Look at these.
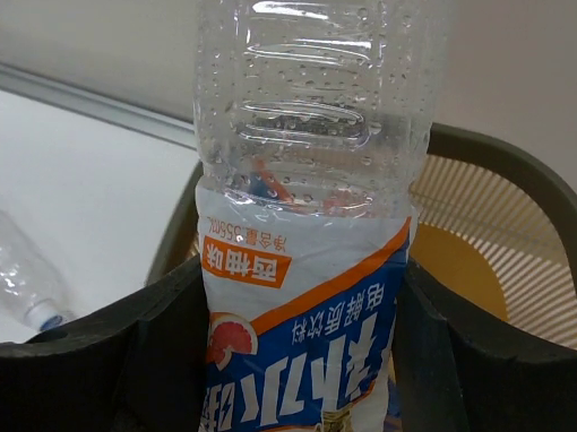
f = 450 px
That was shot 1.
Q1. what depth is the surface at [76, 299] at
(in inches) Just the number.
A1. 21.4

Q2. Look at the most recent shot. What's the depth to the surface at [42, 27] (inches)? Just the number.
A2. 25.4

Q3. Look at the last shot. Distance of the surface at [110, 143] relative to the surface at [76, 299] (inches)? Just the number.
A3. 9.4

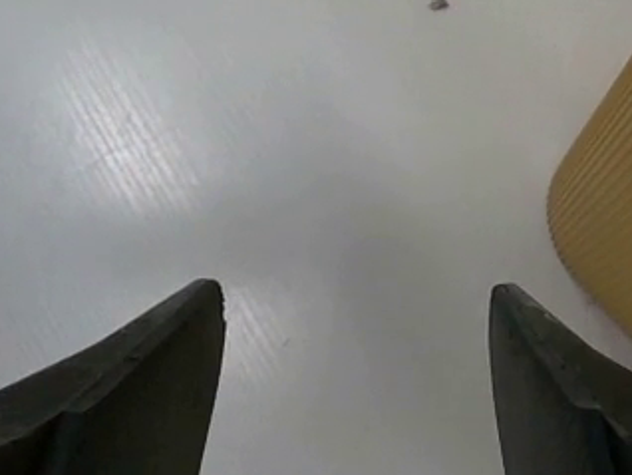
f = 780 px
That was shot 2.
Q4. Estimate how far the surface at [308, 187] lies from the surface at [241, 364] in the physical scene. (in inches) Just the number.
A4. 3.9

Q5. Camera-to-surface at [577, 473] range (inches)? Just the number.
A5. 3.1

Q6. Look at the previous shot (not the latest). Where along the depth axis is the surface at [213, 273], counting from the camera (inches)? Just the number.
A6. 4.5

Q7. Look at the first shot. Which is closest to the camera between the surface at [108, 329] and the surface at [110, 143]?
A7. surface at [108, 329]

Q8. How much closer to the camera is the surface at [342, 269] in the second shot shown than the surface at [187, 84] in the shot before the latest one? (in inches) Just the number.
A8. 8.9

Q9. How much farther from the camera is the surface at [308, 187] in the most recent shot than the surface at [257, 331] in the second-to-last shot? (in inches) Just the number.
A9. 11.8

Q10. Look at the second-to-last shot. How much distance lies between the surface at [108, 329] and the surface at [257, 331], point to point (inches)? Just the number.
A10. 1.6

